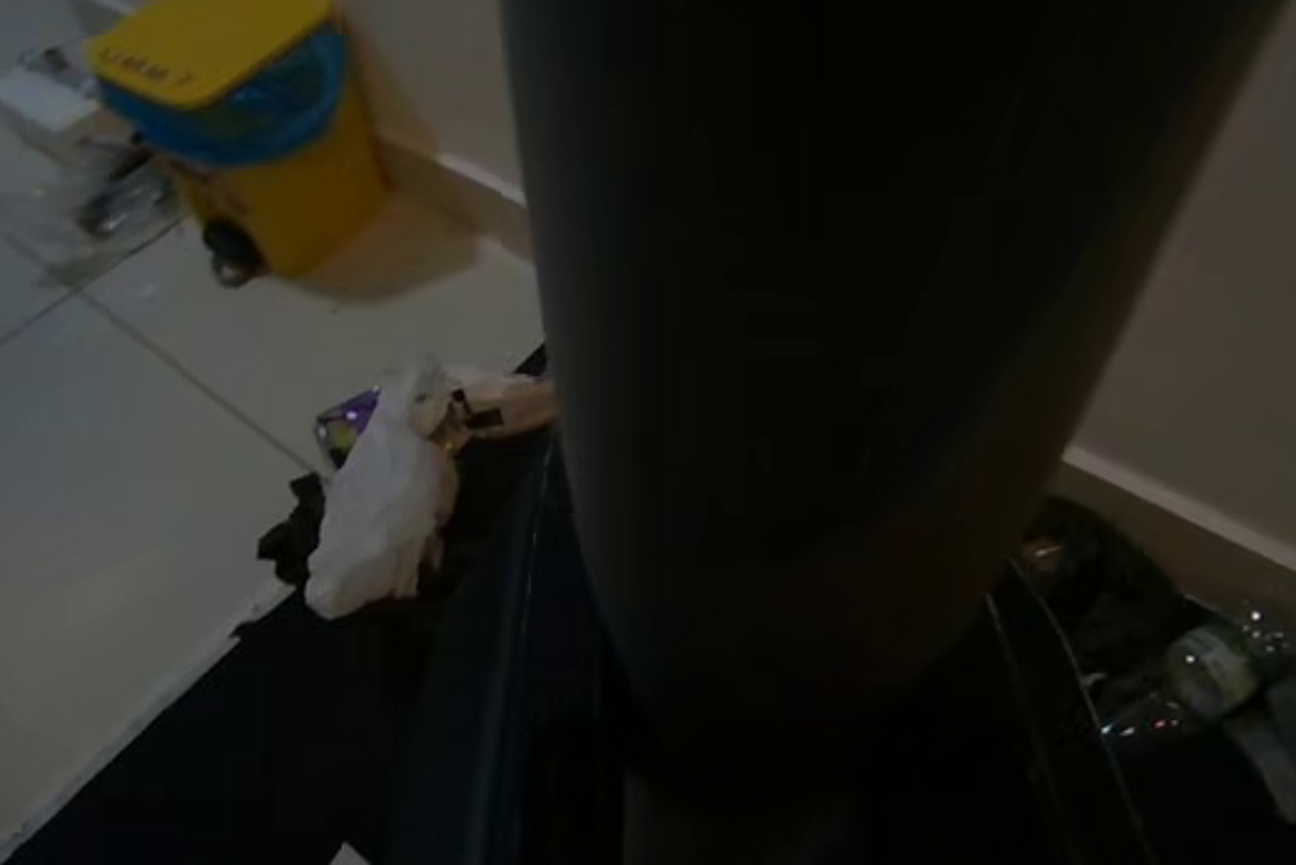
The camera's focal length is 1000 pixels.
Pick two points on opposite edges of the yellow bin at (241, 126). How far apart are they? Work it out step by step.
Actual span ≈ 17.6 cm
Edge pixels: (178, 168), (347, 58)
Span in pixels = √((347 - 178)² + (168 - 58)²) = 202 px
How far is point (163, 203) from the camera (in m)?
0.952
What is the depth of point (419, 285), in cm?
86.9
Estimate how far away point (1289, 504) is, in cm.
53.9
